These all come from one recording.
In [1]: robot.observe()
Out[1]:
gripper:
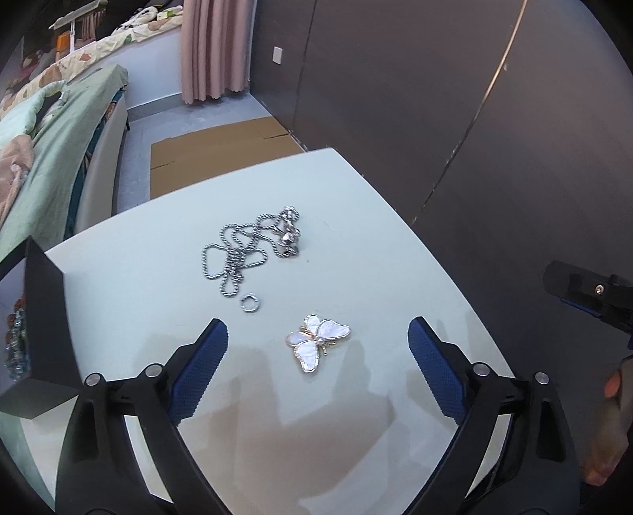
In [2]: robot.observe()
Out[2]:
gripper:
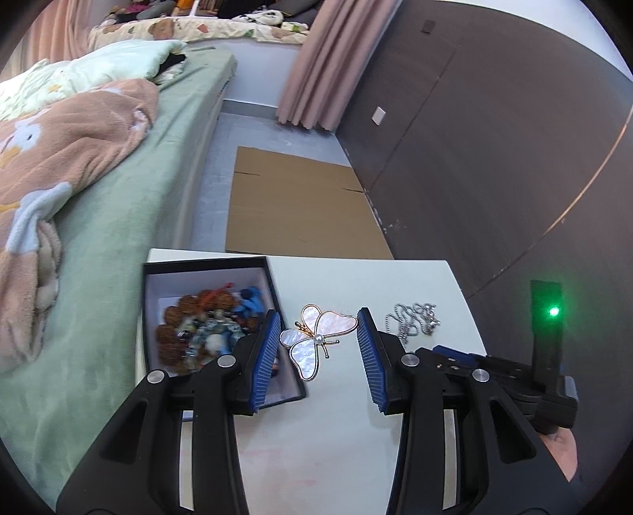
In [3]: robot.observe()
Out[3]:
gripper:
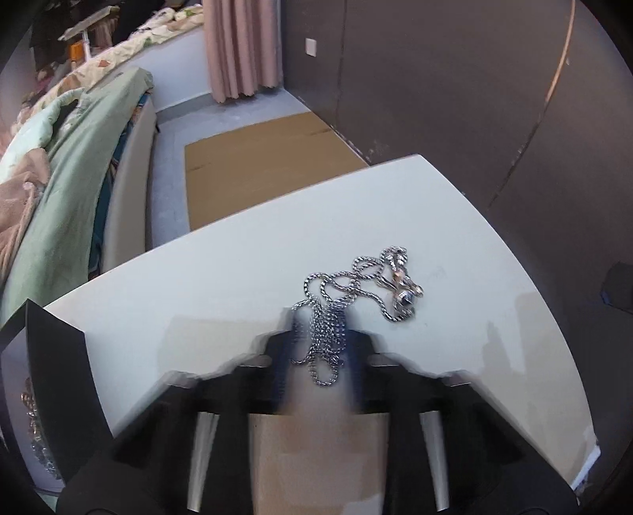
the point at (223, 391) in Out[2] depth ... 6.2 cm
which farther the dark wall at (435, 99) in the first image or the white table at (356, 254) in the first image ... the dark wall
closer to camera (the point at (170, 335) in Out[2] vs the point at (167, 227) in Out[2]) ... the point at (170, 335) in Out[2]
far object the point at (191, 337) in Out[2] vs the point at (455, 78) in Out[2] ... the point at (455, 78) in Out[2]
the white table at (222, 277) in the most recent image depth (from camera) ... 14.2 cm
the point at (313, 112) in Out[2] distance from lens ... 136.8 cm
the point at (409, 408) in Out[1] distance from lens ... 13.5 cm
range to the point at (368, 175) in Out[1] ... 74.8 cm
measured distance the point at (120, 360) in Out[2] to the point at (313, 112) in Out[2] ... 158.1 cm
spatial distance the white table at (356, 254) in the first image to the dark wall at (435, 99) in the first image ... 49.7 cm
